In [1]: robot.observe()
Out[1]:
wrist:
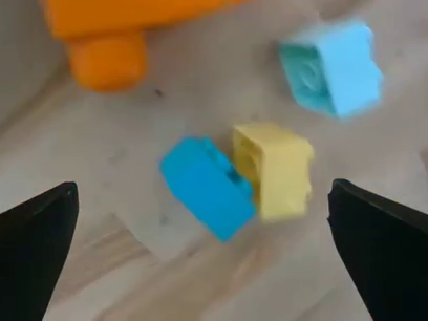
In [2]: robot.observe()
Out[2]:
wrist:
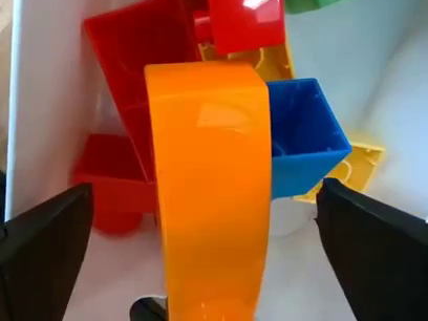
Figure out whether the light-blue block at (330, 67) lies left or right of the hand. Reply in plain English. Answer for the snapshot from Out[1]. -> right
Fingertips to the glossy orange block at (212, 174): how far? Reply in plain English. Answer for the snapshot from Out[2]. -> Approximately 2.4 cm.
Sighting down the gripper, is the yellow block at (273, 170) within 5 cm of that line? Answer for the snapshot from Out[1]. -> Yep.
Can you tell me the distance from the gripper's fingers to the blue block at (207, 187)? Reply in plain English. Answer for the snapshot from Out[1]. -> Roughly 1.7 cm.
